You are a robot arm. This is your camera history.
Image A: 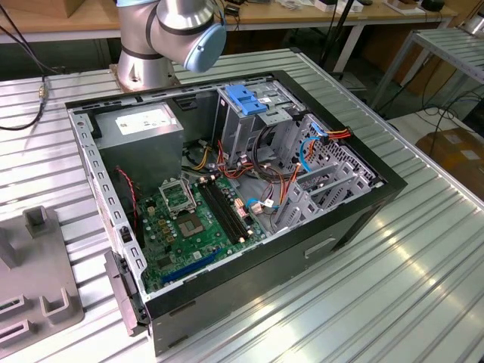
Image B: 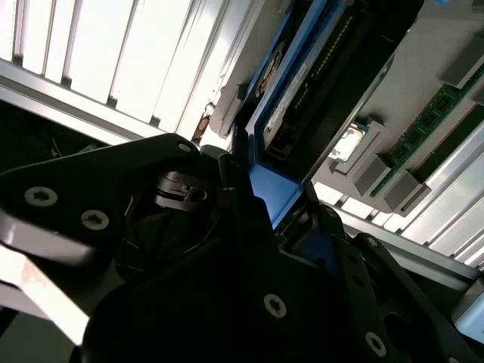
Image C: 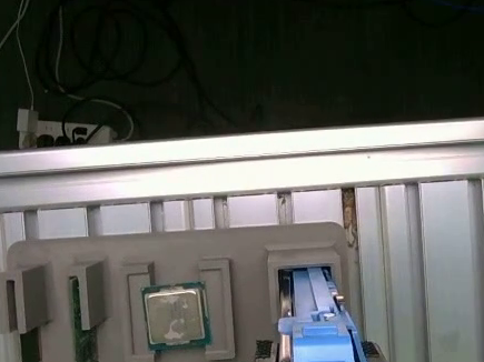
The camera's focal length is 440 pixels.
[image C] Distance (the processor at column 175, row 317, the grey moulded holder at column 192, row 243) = 44 millimetres
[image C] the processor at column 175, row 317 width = 37 millimetres
